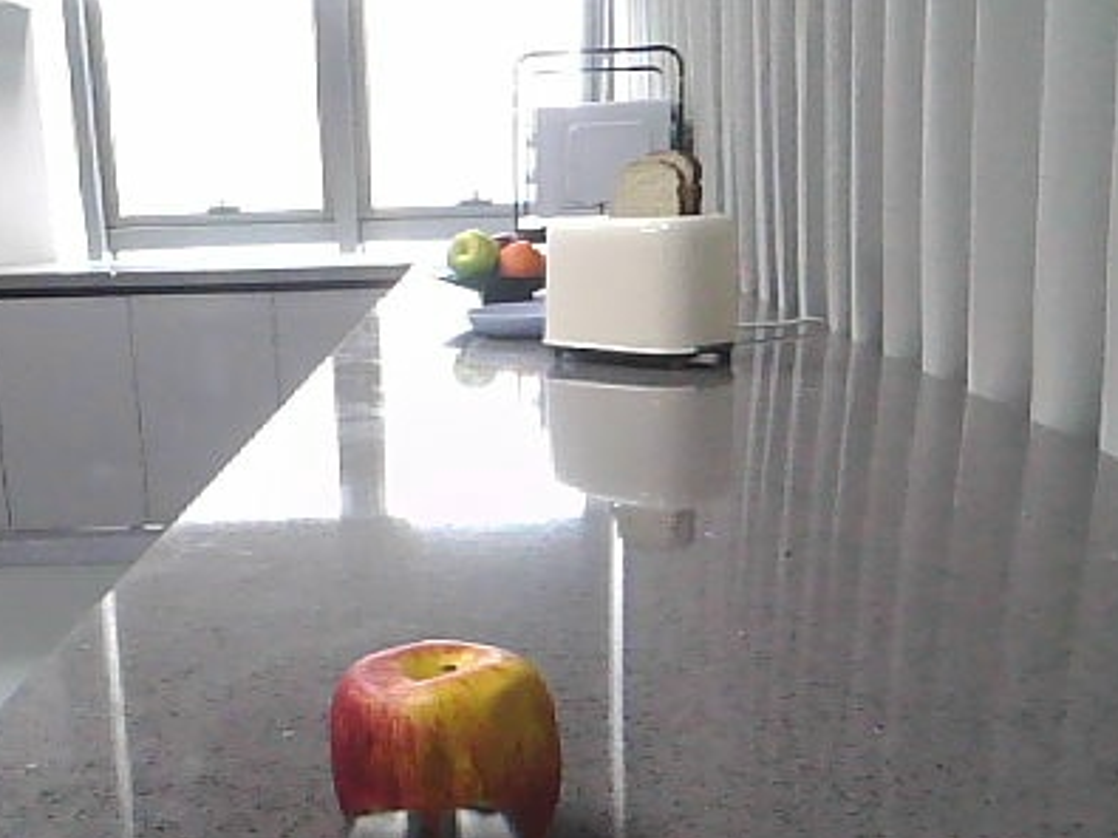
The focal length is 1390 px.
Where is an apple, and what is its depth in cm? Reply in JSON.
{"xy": [448, 731], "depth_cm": 41.4}
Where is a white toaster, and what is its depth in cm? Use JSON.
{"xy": [643, 281], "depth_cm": 159.5}
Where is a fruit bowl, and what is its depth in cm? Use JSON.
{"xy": [493, 264], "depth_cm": 241.1}
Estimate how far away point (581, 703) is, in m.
0.591
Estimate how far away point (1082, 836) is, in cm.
45.4
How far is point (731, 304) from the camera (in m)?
1.654
